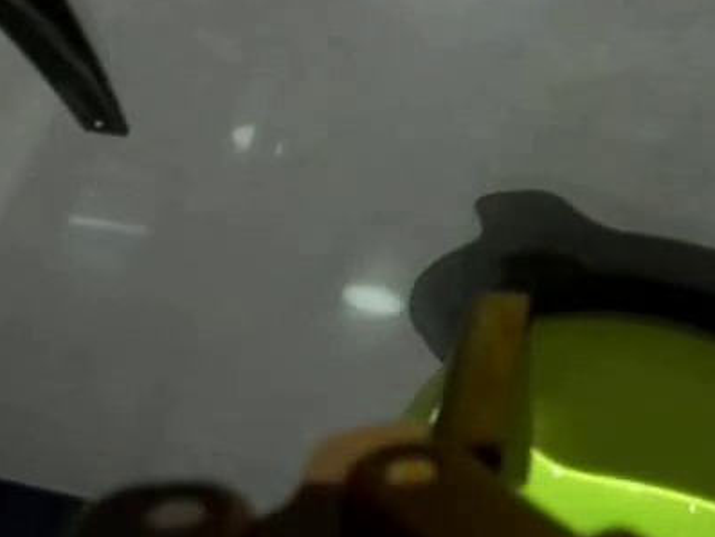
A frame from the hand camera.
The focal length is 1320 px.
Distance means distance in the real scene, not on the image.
the spot at 321,534 ↔ the spot at 397,17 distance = 29.3 cm
the spot at 669,200 ↔ the spot at 445,256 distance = 10.3 cm
the spot at 591,44 ↔ the spot at 56,236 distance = 28.4 cm
the spot at 397,17 z-depth = 39.4 cm
range offset the spot at 56,236 behind the spot at 321,534 = 46.6 cm
the spot at 669,200 distance from viewpoint = 43.3 cm
